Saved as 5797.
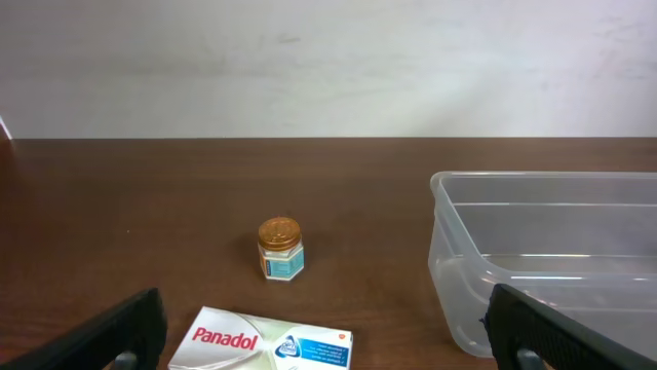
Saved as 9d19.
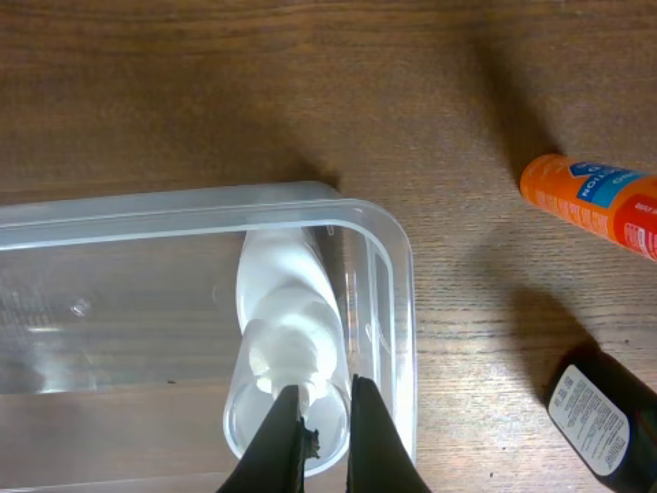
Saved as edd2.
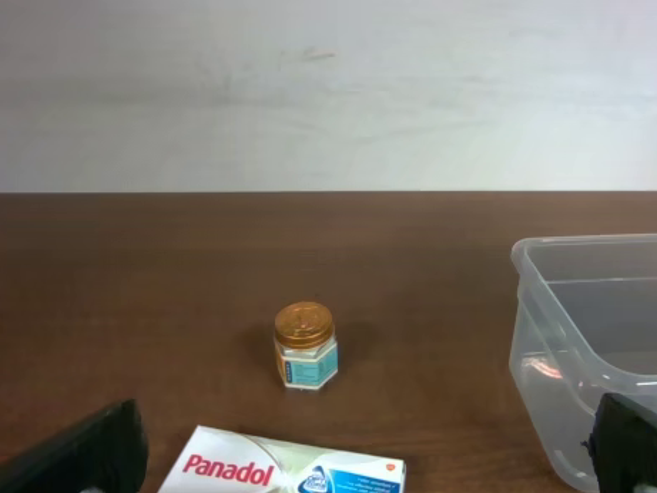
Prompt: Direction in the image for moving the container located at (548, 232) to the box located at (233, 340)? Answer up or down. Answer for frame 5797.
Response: Down.

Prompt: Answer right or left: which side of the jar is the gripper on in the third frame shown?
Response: Right.

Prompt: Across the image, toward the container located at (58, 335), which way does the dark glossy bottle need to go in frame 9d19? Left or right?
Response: Left.

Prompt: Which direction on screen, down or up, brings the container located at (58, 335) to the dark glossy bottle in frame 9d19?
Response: Down.

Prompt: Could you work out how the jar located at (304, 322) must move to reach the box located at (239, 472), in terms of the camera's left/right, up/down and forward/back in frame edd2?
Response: Left by 2.3cm, down by 6.8cm, back by 7.0cm.

